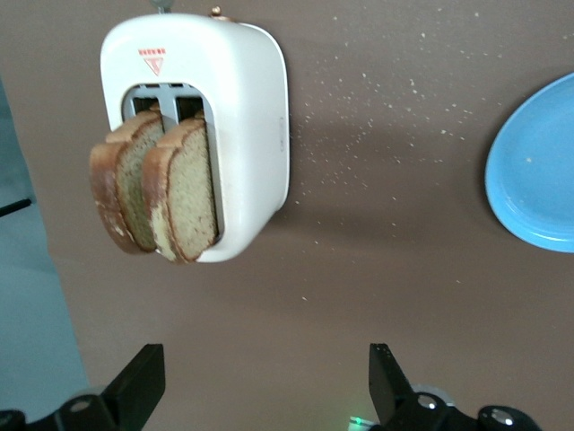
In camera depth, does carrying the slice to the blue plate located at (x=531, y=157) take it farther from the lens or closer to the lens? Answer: Farther
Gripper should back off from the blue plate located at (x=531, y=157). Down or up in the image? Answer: Down
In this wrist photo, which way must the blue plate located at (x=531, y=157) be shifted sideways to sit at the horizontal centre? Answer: Left
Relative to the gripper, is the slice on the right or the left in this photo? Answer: Left
